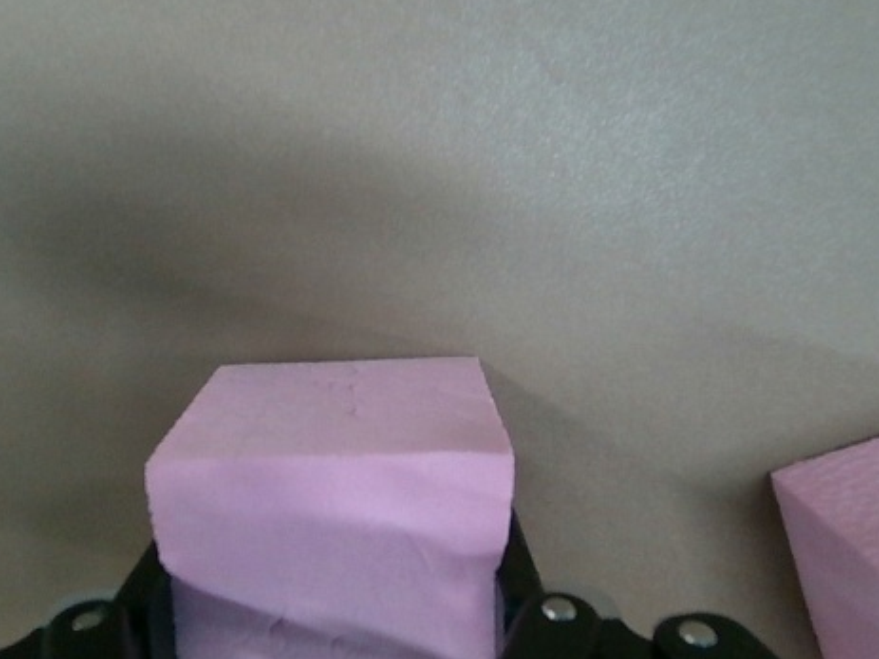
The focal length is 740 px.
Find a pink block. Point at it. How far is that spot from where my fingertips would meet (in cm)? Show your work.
Where the fingertips would meet: at (343, 536), depth ≈ 16.4 cm
Pink block: at (331, 498), depth ≈ 12.4 cm
Forward = object depth − fingertip depth = 12.4 − 16.4 = -4.0 cm
Right of the fingertips ≈ 0.1 cm
Down from the fingertips ≈ -2.1 cm
Distance = √(forward² + right² + down²) = √((-4.0)² + 0.1² + (-2.1)²) = 4.5 cm
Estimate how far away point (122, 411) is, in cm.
17.6
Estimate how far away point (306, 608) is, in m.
0.128
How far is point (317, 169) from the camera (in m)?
0.167
